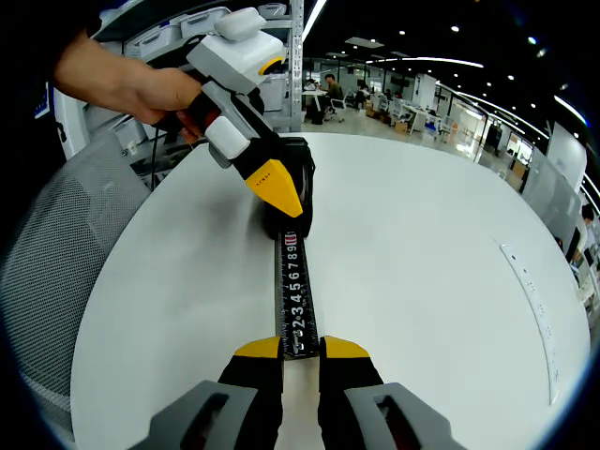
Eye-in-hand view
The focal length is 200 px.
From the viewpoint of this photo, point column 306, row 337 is 10.7 cm away.
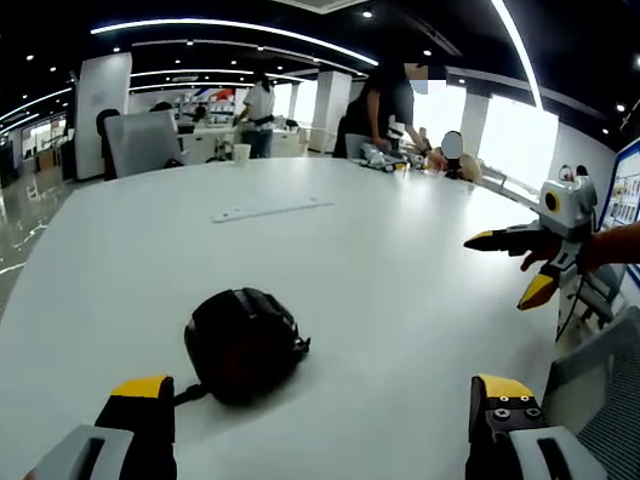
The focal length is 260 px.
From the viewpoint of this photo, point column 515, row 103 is 372.7 cm away.
